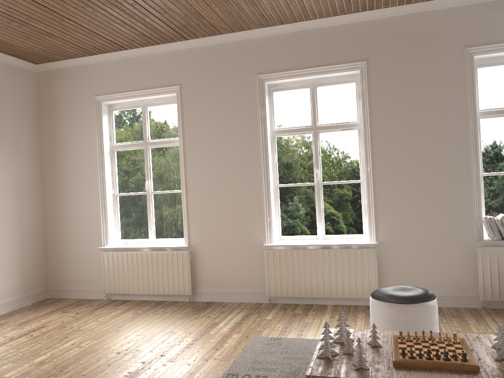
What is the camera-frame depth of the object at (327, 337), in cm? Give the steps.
Opposite edges: (326, 321), (319, 358)
Actual span across the view ~ 22.0 cm
Span in pixels = sqrt((326 - 319)**2 + (358 - 321)**2) = 38 px
Focal length ~ 440 px
Distance = focal length * actual span / span in pixels = 440 * 22.0 / 38 = 254.7 cm
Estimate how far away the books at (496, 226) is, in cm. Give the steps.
Opposite edges: (490, 216), (500, 240)
Actual span across the view ~ 26.2 cm
Span in pixels = sqrt((500 - 490)**2 + (240 - 216)**2) = 26 px
Distance = focal length * actual span / span in pixels = 440 * 26.2 / 26 = 443.4 cm
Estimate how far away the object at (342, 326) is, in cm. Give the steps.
Opposite edges: (342, 309), (333, 342)
Actual span across the view ~ 21.7 cm
Span in pixels = sqrt((342 - 333)**2 + (342 - 309)**2) = 34 px
Distance = focal length * actual span / span in pixels = 440 * 21.7 / 34 = 280.8 cm
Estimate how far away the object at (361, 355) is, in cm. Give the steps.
Opposite edges: (358, 336), (368, 369)
Actual span across the view ~ 18.8 cm
Span in pixels = sqrt((368 - 358)**2 + (369 - 336)**2) = 34 px
Distance = focal length * actual span / span in pixels = 440 * 18.8 / 34 = 243.3 cm
